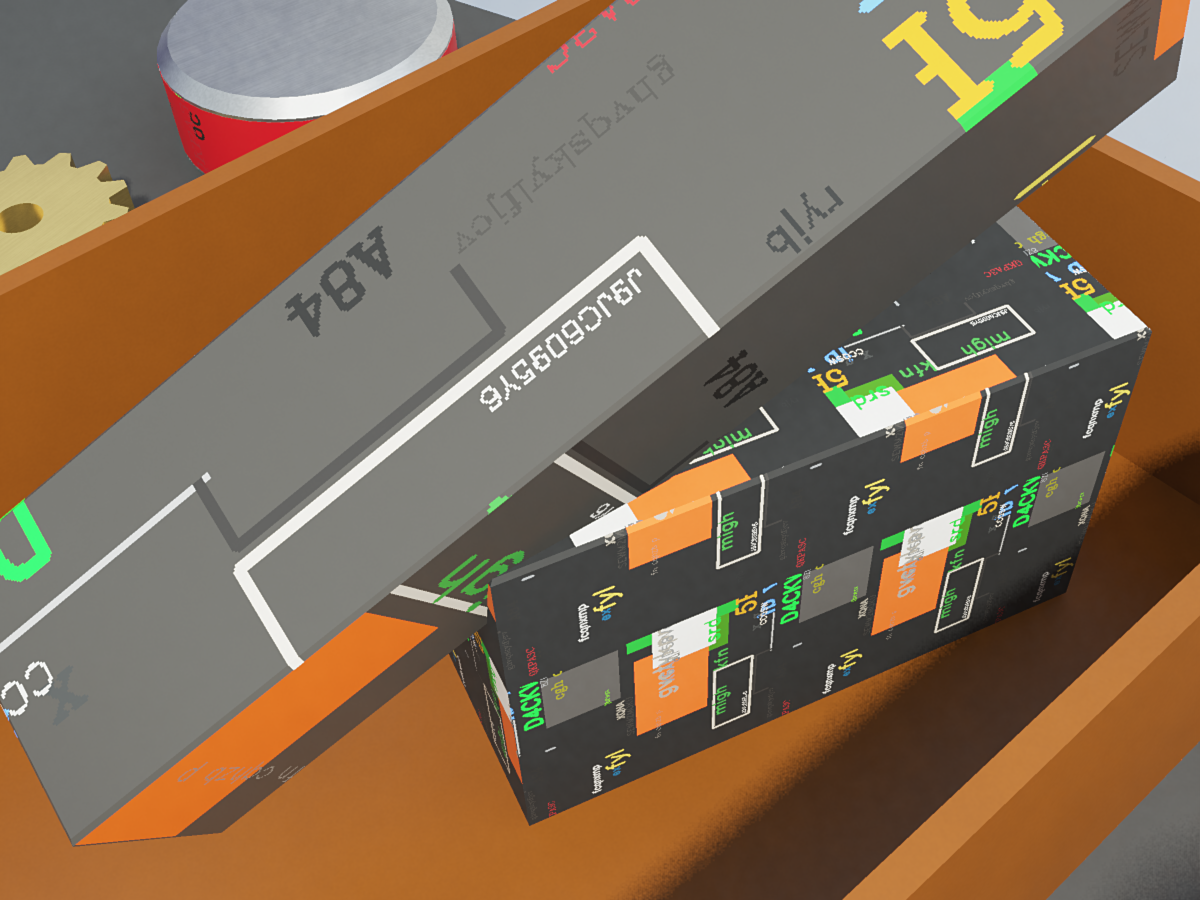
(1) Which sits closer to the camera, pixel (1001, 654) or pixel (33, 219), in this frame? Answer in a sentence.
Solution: Pixel (1001, 654) is closer.
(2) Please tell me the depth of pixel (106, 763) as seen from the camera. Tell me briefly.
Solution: Around 0.203m.
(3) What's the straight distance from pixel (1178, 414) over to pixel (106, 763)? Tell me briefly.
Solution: approx 0.228m
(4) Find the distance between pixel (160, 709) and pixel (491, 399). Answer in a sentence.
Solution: The distance is about 0.064m.
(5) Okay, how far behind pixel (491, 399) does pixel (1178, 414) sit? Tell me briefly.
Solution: 0.113m farther.
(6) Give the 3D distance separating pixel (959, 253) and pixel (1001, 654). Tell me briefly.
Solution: Best guess: 0.086m.
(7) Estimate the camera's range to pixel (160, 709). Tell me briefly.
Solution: Roughly 0.203m.
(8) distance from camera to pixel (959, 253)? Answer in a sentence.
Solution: Its depth is about 0.262m.
